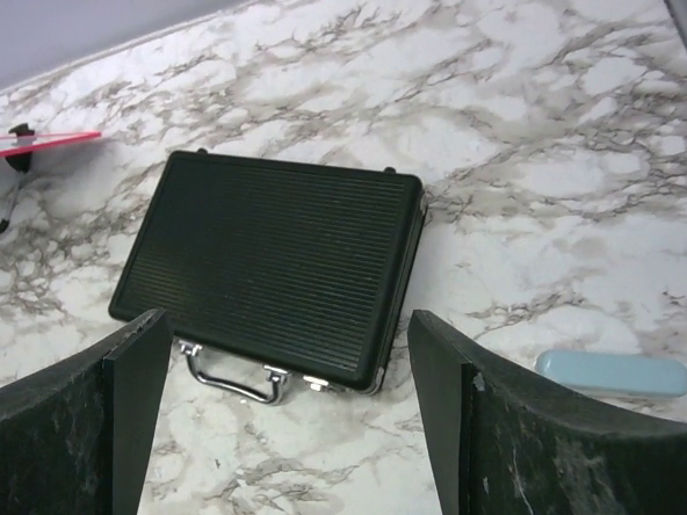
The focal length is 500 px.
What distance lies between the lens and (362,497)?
1.483 feet

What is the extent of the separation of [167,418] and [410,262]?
0.306 m

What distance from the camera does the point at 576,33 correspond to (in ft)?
1.831

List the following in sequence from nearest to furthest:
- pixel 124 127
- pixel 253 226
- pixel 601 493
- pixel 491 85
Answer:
pixel 601 493, pixel 253 226, pixel 491 85, pixel 124 127

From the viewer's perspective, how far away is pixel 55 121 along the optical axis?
0.751 metres

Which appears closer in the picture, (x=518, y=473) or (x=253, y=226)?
(x=518, y=473)

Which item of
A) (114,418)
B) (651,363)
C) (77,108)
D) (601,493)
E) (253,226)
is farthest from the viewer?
(77,108)

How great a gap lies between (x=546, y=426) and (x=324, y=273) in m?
0.404

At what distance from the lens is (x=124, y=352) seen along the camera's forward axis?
108 millimetres

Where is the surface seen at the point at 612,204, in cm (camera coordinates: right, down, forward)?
(24.9, -4.9, 48.4)

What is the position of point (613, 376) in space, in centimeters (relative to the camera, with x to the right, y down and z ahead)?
(20.4, 9.0, 39.4)

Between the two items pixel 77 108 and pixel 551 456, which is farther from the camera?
pixel 77 108

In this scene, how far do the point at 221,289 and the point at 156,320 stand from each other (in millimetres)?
366

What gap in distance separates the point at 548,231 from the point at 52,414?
0.481 meters

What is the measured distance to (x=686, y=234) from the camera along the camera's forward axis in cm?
45.9

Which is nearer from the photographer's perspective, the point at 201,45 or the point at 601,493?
the point at 601,493

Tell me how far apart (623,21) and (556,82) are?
0.318 ft

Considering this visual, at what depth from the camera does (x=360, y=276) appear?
0.458 metres

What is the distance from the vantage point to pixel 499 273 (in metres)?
0.489

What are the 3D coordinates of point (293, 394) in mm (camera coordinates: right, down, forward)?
(-51, 137, 501)

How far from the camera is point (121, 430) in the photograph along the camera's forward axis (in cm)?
10.6

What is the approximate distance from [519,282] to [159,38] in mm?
629

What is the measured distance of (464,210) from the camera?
20.50 inches
